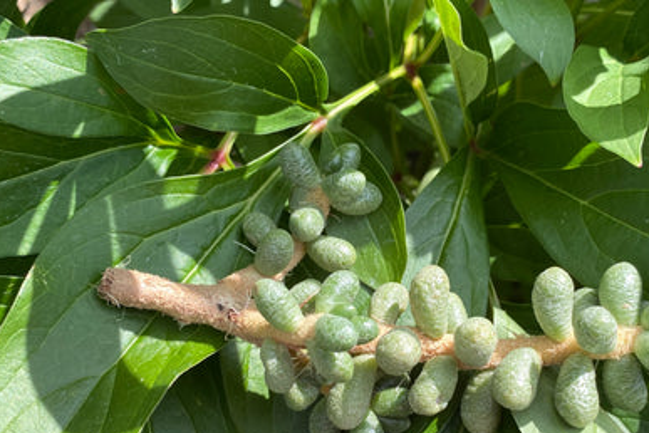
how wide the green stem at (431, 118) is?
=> 0.3 centimeters.
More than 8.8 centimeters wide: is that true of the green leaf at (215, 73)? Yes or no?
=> No.
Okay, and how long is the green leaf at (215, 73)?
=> 7.4 centimeters.
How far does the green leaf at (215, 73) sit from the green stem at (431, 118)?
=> 7.5 centimeters.
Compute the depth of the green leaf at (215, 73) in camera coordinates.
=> 40.7 centimeters.
